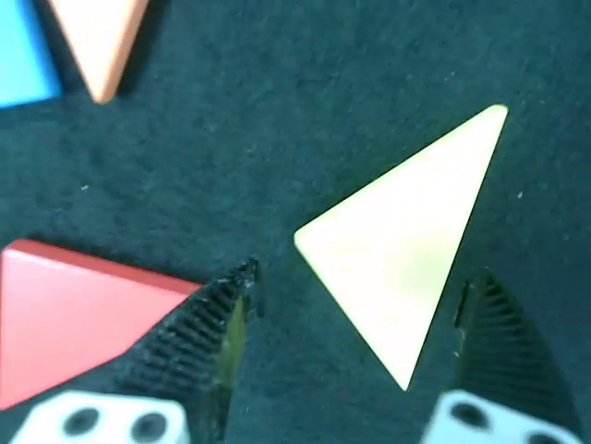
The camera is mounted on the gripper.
Depth of the point at (536, 137) from the viewer?
(A) 25.8 centimetres
(B) 11.9 centimetres
Answer:
B
What distance separates the point at (498, 367) from the camera?
(A) 17.0 centimetres
(B) 8.6 centimetres
Answer:
B
Compare the depth of the point at (527, 327) and the point at (463, 262). Which is farther?
(A) the point at (527, 327)
(B) the point at (463, 262)
Answer:
B
I'd like to know which is nearer the camera: the point at (247, 400) or the point at (365, 71).
(A) the point at (365, 71)
(B) the point at (247, 400)
Answer:
A
Compute the depth of the yellow triangle at (406, 213) in camera coordinates.
(A) 3.1 centimetres
(B) 1.6 centimetres
(C) 6.2 centimetres
(D) 12.4 centimetres
Answer:
D
what is distance of the point at (102, 231) to the camera
(A) 13.0 centimetres
(B) 8.0 centimetres
(C) 21.1 centimetres
(D) 34.2 centimetres
Answer:
A
Straight-line distance, the point at (247, 400) to the yellow triangle at (406, 213)?
(A) 9.2 centimetres
(B) 20.2 centimetres
Answer:
A
